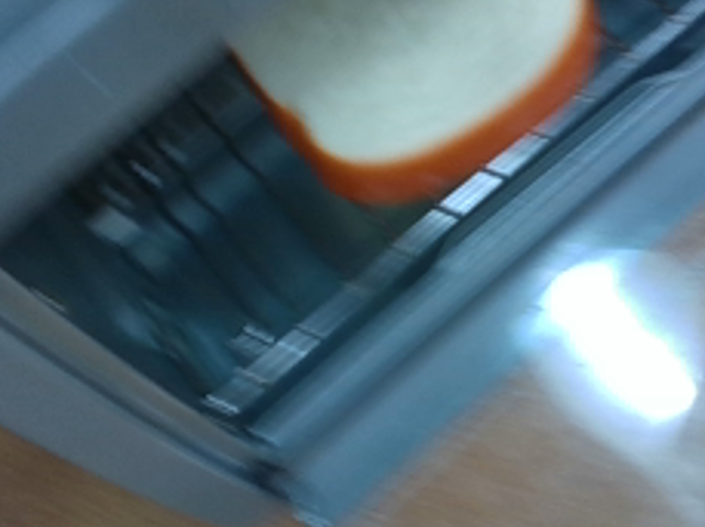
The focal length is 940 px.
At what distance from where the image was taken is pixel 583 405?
1.224 ft

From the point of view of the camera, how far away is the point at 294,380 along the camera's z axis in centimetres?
31.5

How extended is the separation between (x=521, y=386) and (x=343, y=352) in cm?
10.2

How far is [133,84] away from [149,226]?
6.83 inches

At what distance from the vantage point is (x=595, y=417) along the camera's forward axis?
1.214 ft

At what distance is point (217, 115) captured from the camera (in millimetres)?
358

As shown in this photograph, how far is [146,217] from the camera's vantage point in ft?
1.183

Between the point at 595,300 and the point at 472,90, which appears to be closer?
the point at 472,90

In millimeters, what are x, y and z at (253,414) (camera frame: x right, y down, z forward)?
(-33, 50, 316)

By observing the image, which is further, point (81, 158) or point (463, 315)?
point (463, 315)

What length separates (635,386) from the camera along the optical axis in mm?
370

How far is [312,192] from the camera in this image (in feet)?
1.170

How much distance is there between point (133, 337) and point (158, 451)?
33 millimetres

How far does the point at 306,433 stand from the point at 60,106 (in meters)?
0.157

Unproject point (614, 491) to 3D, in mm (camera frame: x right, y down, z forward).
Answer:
(101, 88, 358)

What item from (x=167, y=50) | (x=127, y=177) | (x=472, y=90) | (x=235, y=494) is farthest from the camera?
(x=127, y=177)

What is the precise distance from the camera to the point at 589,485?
36.1cm

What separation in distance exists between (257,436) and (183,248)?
8.5 centimetres

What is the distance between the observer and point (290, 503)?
0.319 metres

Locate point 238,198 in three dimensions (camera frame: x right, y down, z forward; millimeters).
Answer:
(-43, -25, 361)

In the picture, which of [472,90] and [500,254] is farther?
[500,254]

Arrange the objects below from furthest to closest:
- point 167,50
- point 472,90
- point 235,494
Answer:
1. point 235,494
2. point 472,90
3. point 167,50

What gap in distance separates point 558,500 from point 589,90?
6.63 inches
